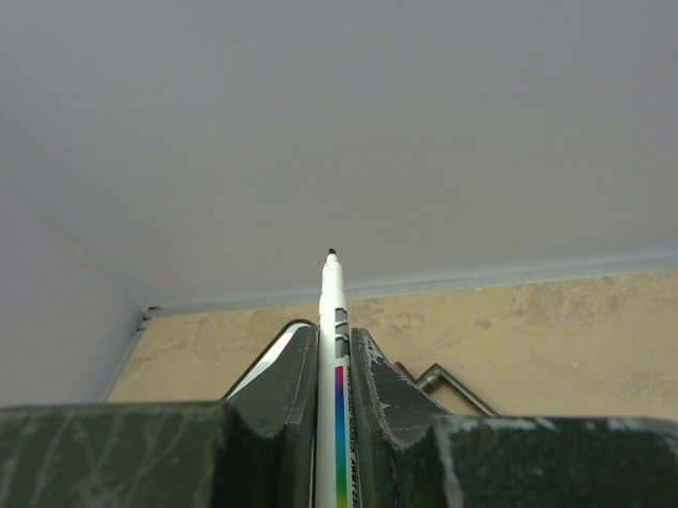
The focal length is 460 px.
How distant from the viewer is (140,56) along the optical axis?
592 millimetres

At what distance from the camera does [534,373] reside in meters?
0.608

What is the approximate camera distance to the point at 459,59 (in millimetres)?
518

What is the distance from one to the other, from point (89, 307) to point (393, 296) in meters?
0.629

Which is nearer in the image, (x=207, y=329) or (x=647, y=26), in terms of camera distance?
(x=647, y=26)

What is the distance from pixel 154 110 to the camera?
0.649 meters

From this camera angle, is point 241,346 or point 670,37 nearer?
point 670,37

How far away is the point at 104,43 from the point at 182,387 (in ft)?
1.855

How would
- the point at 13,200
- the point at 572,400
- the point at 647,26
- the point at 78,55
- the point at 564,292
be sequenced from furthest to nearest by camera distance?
1. the point at 13,200
2. the point at 564,292
3. the point at 78,55
4. the point at 572,400
5. the point at 647,26

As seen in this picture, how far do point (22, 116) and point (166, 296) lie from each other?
0.443m

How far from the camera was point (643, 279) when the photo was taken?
641 millimetres

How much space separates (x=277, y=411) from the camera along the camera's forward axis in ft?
0.255

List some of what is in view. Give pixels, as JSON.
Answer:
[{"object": "marker", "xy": [328, 307]}]

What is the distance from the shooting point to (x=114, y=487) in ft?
0.099

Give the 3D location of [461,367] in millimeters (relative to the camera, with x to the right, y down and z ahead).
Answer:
(174, 162, 652)

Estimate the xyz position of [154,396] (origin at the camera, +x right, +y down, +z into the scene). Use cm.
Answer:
(-34.1, 26.3, 84.2)

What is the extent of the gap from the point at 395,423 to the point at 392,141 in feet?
1.872

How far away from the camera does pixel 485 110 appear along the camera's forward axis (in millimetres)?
555
